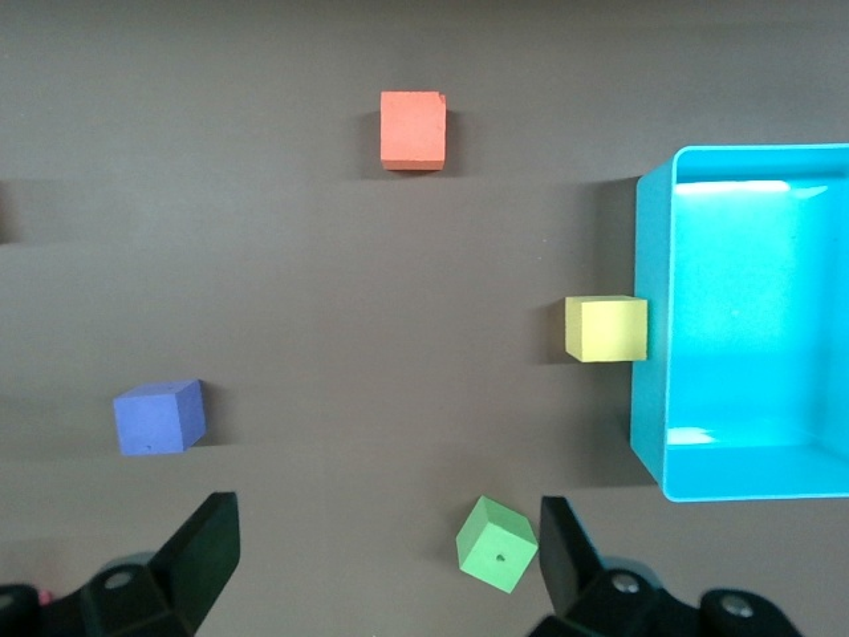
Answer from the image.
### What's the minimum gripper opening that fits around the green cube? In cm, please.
8.0 cm.

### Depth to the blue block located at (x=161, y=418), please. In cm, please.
50.1 cm.

